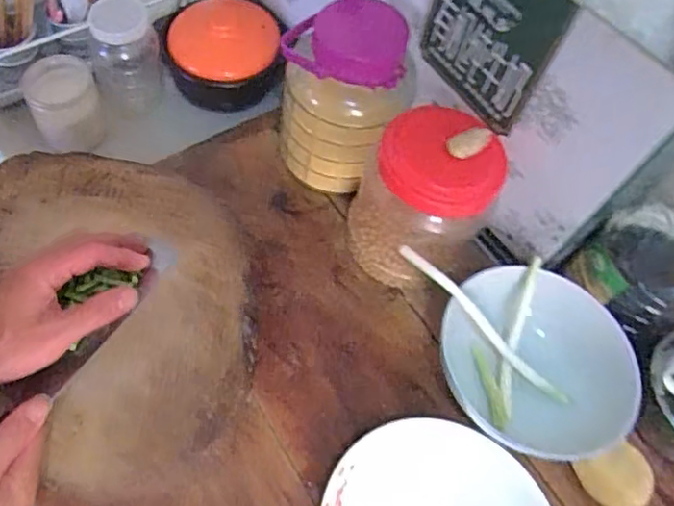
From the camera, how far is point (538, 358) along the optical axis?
0.624 m

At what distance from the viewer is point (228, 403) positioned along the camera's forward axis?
495 mm

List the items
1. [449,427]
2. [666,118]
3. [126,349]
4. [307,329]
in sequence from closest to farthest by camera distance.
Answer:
1. [666,118]
2. [126,349]
3. [449,427]
4. [307,329]

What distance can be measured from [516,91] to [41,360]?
18.37 inches

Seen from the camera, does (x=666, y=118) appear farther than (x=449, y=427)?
No

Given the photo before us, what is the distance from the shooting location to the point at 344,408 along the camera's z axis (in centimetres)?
62.8

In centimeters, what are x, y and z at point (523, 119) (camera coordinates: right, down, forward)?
(16.9, -12.4, 56.7)

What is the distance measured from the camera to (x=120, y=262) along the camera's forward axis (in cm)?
48.0

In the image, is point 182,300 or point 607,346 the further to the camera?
point 607,346

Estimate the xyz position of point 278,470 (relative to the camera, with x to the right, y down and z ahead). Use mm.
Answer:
(-59, 205, 588)

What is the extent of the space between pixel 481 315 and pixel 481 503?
0.546 feet

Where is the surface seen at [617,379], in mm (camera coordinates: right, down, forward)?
(253, 112, 604)

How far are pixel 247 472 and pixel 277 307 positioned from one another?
0.171 meters

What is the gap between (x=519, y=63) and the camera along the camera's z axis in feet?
1.772

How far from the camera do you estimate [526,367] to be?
62.3 centimetres

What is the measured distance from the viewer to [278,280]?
67.5 cm

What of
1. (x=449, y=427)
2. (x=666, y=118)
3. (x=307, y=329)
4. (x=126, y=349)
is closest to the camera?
(x=666, y=118)

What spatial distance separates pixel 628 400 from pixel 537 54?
32.3 cm

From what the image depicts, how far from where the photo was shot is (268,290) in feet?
2.190

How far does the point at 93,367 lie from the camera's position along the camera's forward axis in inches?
19.75

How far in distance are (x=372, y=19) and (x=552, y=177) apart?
238 millimetres

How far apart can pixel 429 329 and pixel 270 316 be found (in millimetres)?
172
